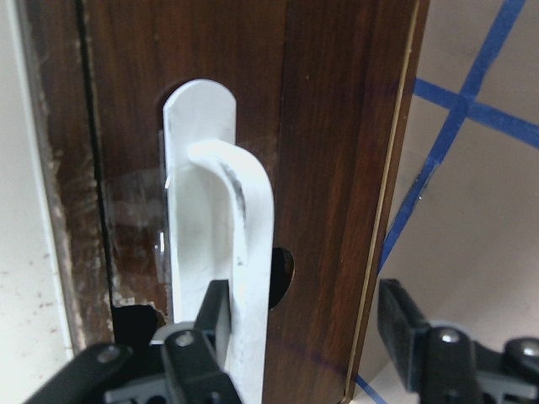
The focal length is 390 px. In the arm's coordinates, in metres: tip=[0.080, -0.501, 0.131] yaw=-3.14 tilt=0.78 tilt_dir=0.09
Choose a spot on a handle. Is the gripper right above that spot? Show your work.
Handle: pixel (244, 252)
Spot straight below the gripper: (304, 296)
Offset right in the picture ≈ 0.002 m
Offset up in the picture ≈ 0.029 m
Picture right, in the arm's axes = (cos(yaw), sin(yaw)) = (cos(-3.14), sin(-3.14)) = (-1.000, -0.002)
Picture up, in the arm's axes = (-sin(yaw), cos(yaw)) = (0.002, -1.000)
Move = offset right * picture right + offset up * picture up = 0.002 * (-1.000, -0.002) + 0.029 * (0.002, -1.000) = (-0.002, -0.029) m
New position = tip + move = (0.080, -0.501) + (-0.002, -0.029) = (0.078, -0.530) m
Distance to move = sqrt((-0.002)^2 + (-0.029)^2) = 0.029 m
Lined up (within 0.02 m)? 0.029 >= 0.02, so no
